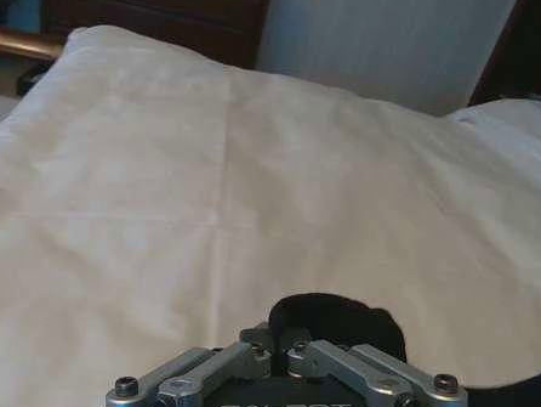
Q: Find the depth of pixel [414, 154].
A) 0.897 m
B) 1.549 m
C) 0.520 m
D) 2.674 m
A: A
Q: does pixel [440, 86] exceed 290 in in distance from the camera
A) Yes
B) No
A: B
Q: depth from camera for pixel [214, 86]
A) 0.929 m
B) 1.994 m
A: A
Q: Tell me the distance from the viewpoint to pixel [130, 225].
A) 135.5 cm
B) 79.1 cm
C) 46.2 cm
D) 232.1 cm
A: C
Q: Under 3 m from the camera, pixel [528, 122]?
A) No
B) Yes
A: B
